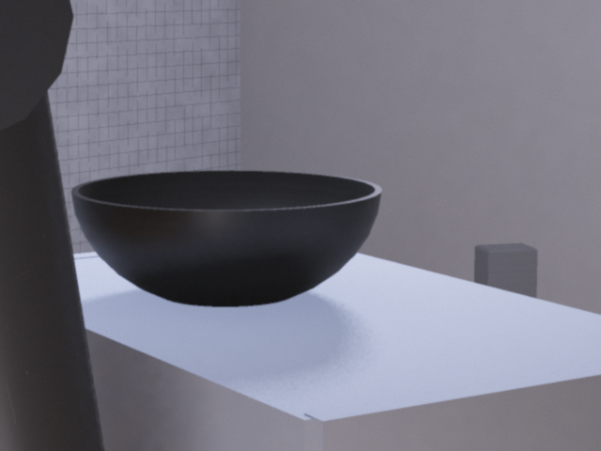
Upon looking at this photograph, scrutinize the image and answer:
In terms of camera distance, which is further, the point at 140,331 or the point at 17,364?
the point at 140,331

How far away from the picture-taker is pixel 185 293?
0.736 meters

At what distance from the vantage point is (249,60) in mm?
4525

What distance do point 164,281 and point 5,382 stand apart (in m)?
0.220

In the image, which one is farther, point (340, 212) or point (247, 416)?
point (340, 212)

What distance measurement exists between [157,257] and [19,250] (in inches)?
8.28

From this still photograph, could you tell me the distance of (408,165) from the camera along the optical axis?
4.247 meters

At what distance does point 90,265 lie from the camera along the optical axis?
0.852m

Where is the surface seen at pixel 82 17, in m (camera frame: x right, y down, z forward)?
(-0.521, -0.497, 4.071)

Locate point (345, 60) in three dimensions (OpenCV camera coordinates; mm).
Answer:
(113, -418, 4329)

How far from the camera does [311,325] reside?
0.712m

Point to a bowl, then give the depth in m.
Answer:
(226, 240), 0.708 m

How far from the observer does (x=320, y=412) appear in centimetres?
57.4

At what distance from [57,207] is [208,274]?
0.200 m

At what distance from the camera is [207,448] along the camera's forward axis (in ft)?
2.050

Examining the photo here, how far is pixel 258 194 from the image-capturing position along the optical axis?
2.746ft

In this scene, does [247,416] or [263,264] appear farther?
[263,264]

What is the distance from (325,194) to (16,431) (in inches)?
12.94
